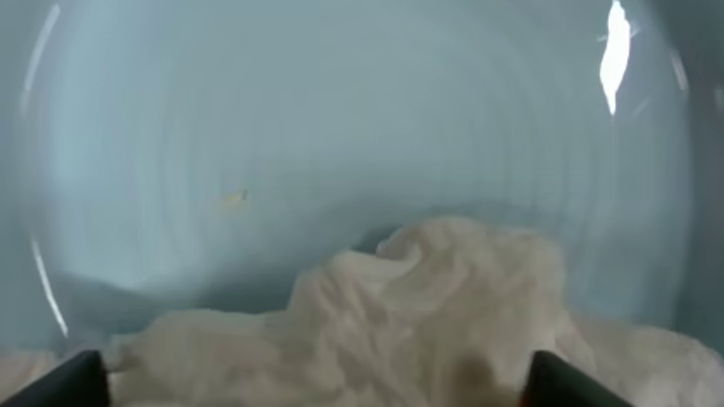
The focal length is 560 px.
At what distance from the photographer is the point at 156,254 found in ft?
0.420

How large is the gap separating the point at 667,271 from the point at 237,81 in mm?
111

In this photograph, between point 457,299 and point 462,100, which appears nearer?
point 457,299

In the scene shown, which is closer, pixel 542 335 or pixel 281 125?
pixel 542 335

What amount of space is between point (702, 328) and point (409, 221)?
69mm

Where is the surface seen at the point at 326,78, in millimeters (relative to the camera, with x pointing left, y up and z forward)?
(9, 30, 132)

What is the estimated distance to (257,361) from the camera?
0.322ft

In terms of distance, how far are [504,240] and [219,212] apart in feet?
0.210

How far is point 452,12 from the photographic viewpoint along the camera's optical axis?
135mm

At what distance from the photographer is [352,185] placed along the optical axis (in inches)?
5.27

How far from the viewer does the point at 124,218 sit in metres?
0.127

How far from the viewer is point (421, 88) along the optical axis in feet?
0.442

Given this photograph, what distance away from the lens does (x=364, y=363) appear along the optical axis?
0.100 metres

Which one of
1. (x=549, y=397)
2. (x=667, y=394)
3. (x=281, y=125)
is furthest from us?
(x=281, y=125)

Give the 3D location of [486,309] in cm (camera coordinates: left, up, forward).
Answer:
(-2.3, -2.0, 10.7)

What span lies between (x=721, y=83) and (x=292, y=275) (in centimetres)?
10.8

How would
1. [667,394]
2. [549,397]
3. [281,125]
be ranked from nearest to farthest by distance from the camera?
[549,397]
[667,394]
[281,125]

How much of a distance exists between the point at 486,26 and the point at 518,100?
0.064ft

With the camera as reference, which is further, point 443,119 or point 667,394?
point 443,119

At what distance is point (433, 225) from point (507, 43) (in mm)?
51

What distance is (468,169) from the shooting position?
137 millimetres

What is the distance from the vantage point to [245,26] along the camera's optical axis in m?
0.129

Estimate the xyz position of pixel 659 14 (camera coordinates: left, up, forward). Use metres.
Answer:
(-0.070, 0.045, 0.135)
